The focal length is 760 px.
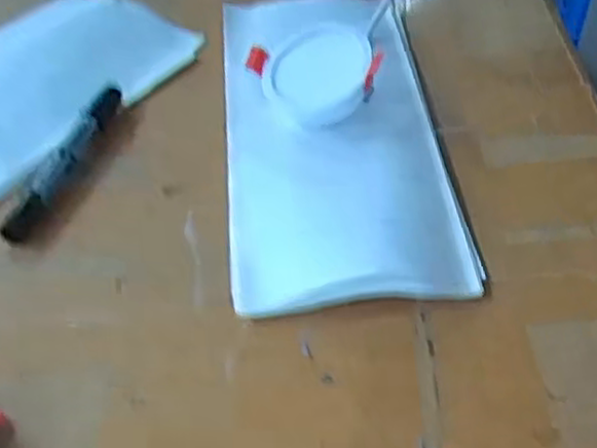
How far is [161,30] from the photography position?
0.58m

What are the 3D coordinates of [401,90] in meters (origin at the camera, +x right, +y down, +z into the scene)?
(0.070, -0.089, 0.512)

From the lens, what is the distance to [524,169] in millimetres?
477

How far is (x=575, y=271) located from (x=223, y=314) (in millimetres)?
196

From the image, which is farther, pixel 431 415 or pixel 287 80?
pixel 287 80

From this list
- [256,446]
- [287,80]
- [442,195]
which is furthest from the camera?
[287,80]

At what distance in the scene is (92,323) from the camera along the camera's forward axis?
0.40m

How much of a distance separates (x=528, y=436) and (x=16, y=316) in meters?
0.26

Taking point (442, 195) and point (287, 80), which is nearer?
point (442, 195)

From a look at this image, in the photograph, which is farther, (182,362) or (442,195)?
(442,195)

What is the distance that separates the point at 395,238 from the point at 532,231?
0.283 ft

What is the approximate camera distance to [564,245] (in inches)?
16.68

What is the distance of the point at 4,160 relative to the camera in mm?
489

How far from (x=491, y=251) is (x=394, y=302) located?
0.219 ft

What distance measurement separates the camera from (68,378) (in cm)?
37.5

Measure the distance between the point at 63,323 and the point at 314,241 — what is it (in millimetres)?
133

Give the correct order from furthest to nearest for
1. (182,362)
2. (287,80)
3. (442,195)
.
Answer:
(287,80)
(442,195)
(182,362)

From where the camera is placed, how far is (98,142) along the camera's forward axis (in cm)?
49.7

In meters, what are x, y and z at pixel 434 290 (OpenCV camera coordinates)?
(0.072, 0.035, 0.397)

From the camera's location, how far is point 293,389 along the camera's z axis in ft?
1.20

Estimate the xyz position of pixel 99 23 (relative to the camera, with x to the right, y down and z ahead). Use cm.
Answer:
(-13.3, -13.6, 55.4)

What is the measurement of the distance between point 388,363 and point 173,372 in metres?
0.10

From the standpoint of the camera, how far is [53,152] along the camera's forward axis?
0.48 metres
